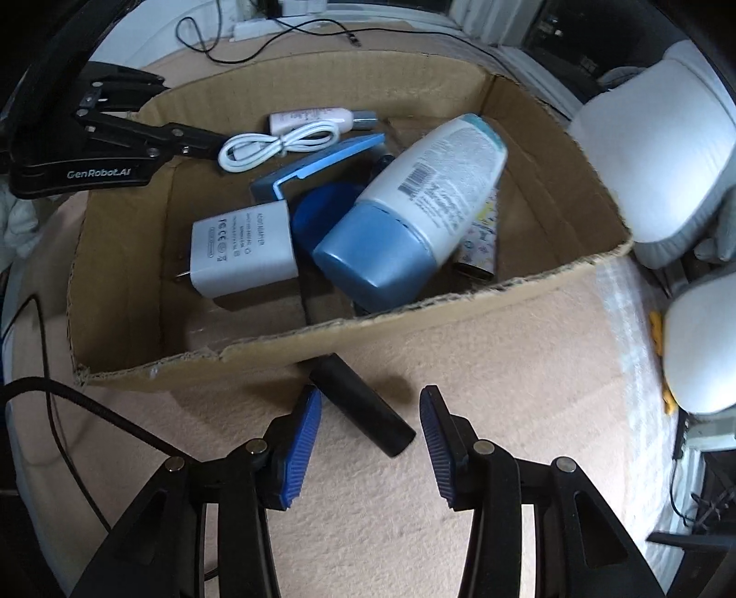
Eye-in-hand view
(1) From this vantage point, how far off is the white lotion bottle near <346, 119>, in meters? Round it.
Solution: About 0.15 m.
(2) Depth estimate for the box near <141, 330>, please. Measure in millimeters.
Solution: About 105 mm.
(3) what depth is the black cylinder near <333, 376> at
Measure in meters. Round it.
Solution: About 0.12 m.
